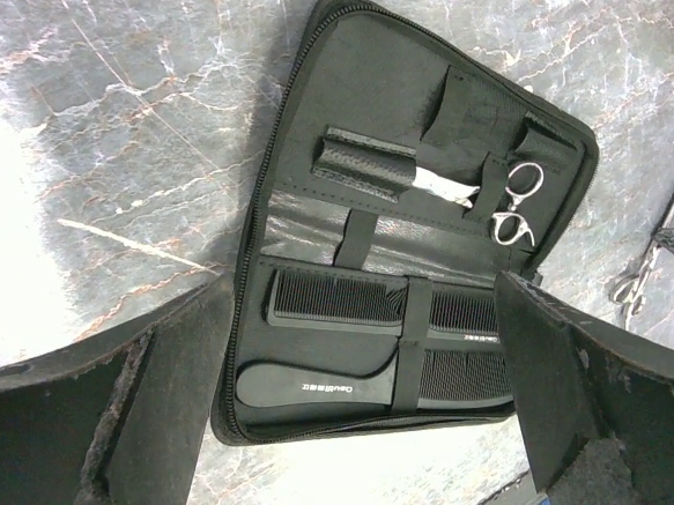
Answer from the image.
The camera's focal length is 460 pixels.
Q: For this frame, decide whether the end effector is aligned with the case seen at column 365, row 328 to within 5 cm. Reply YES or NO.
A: NO
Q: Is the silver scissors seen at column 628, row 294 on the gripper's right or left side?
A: The answer is right.
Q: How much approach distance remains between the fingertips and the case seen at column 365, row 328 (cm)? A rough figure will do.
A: 3 cm more.
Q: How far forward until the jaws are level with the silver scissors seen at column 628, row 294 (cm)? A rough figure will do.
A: I'd say 14 cm.
